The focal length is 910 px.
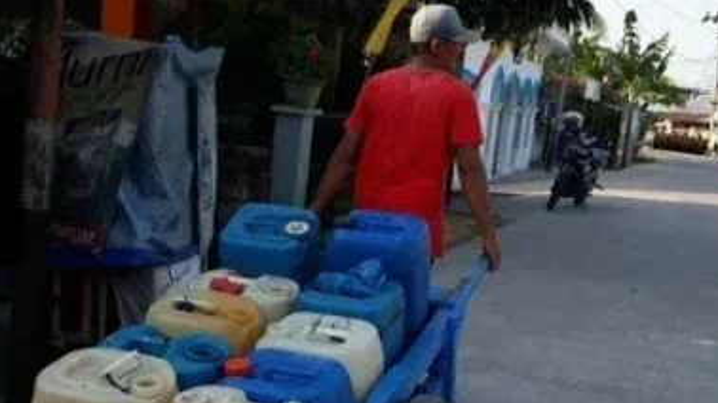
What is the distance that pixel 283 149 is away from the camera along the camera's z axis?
22.4ft

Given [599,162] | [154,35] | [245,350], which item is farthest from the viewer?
[599,162]

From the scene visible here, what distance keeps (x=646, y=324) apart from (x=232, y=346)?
5.66 metres

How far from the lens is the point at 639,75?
3550 cm

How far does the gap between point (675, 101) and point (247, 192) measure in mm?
37914

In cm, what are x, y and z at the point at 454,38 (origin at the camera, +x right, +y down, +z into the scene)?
(38, -65, 369)

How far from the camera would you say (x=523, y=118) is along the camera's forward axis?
78.9ft

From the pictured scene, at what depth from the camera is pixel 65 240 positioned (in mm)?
4441

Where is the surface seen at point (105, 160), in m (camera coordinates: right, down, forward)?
(-1.25, -0.20, 4.42)

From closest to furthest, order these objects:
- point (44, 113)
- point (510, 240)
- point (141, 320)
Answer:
point (44, 113)
point (141, 320)
point (510, 240)

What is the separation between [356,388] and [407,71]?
1.80 meters

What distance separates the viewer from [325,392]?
2.05 metres

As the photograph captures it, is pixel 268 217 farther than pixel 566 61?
No

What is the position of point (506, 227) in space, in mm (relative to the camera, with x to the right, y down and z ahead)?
(1973, 348, 12460)

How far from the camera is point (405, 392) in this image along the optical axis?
8.62ft

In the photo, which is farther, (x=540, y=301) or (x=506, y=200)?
(x=506, y=200)

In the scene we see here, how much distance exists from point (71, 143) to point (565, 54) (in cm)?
2478

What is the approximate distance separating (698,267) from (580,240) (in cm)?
165

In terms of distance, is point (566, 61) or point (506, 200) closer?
point (506, 200)

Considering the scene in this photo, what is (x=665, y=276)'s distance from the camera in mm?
9637

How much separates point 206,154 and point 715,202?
1656cm

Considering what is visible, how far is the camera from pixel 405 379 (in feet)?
8.43

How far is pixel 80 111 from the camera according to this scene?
4.44m
